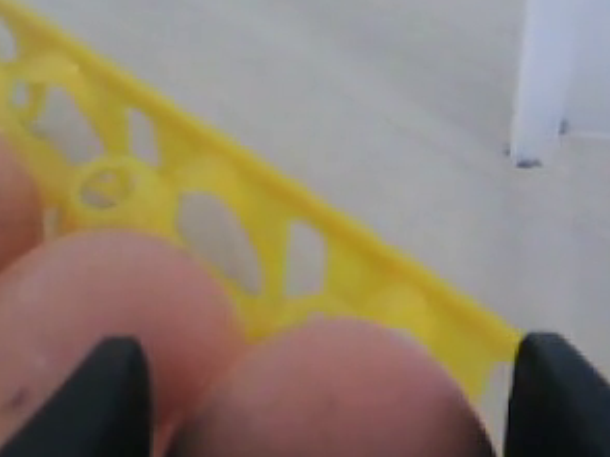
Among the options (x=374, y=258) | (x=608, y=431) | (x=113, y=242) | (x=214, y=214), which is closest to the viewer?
(x=608, y=431)

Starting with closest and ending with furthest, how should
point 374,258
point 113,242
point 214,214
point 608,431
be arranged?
1. point 608,431
2. point 113,242
3. point 374,258
4. point 214,214

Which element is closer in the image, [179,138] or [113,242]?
[113,242]

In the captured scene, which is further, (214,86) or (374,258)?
(214,86)

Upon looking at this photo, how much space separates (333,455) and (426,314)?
0.084m

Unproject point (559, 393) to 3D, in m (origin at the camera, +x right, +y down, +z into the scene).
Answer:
(0.025, 0.016, 0.102)

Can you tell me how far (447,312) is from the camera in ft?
0.595

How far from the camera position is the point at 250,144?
0.811 ft

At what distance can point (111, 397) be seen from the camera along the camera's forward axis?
10.5cm

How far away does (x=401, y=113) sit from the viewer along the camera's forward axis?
0.813 ft

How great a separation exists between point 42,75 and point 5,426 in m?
0.098

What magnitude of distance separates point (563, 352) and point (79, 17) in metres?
0.201

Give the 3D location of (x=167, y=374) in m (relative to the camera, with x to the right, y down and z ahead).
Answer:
(-0.019, 0.020, 0.146)

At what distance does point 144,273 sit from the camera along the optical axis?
5.96 inches

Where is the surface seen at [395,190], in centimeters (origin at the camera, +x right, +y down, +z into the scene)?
(2.1, -0.9, 23.6)

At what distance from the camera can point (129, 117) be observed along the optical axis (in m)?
0.220

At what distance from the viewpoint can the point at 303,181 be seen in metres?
0.239

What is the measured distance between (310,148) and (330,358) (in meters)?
0.137

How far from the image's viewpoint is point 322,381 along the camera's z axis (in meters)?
0.108

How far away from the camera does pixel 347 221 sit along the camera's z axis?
192mm

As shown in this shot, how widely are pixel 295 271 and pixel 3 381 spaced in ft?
0.241

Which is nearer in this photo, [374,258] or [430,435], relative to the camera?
[430,435]

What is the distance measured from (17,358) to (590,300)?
121 millimetres
